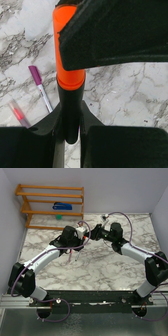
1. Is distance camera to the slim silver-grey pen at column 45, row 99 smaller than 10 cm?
No
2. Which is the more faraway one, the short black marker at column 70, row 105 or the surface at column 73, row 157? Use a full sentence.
When the short black marker at column 70, row 105 and the surface at column 73, row 157 are compared by camera distance, the farther is the surface at column 73, row 157.
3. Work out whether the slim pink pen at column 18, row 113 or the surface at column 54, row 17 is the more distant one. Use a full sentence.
For the slim pink pen at column 18, row 113 versus the surface at column 54, row 17, the deeper object is the slim pink pen at column 18, row 113.
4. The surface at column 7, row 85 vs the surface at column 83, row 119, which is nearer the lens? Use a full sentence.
Of the two, the surface at column 7, row 85 and the surface at column 83, row 119, the one nearest the camera is the surface at column 83, row 119.
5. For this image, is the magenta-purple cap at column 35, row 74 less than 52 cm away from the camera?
Yes
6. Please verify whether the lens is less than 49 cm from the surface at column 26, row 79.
Yes
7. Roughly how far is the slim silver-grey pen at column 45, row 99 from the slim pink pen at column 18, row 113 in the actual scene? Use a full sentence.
The actual distance between the slim silver-grey pen at column 45, row 99 and the slim pink pen at column 18, row 113 is close to 5.7 cm.
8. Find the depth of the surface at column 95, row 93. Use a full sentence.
The surface at column 95, row 93 appears at a camera distance of 29.9 cm.
